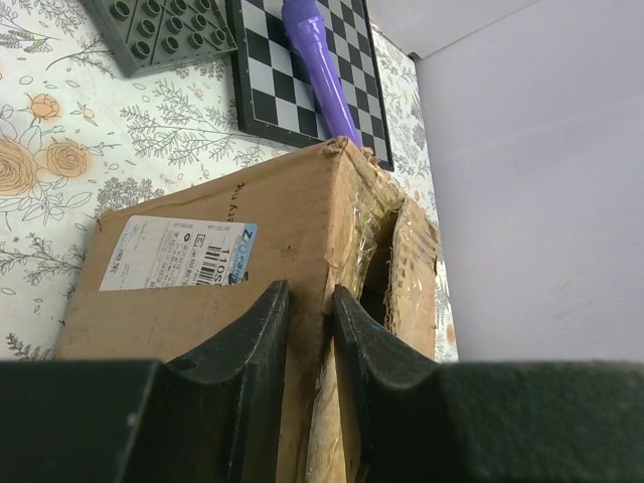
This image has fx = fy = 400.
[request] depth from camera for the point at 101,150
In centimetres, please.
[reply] about 31 cm
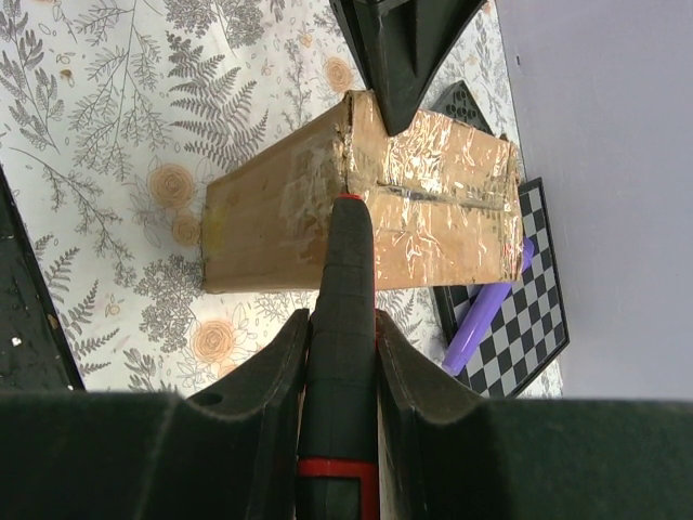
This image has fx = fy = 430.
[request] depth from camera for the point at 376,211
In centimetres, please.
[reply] about 24 cm
